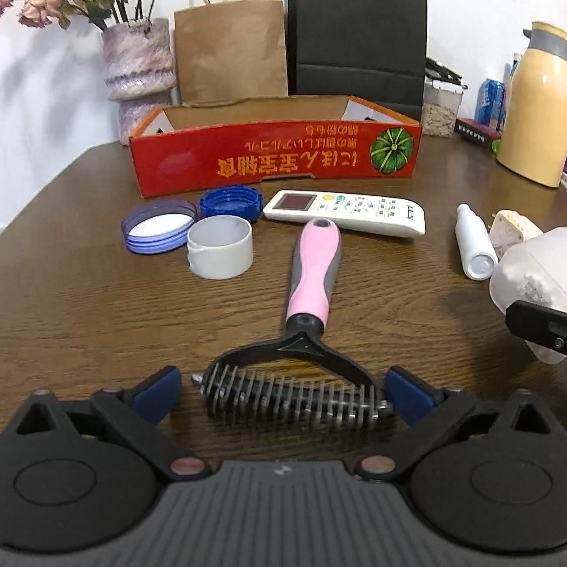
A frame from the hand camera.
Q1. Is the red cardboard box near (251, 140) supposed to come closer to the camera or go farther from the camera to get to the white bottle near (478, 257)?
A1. Closer.

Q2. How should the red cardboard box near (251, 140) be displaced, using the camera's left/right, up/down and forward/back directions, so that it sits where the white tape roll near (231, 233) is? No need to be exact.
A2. Left: 4 millimetres, down: 108 millimetres, back: 71 millimetres.

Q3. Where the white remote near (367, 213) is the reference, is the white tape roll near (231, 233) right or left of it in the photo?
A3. Left.

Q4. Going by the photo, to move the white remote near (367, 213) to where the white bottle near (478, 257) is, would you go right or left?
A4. Right.

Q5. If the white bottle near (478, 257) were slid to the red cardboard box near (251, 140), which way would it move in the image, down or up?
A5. Up.

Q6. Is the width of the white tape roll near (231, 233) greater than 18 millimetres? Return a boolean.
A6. True

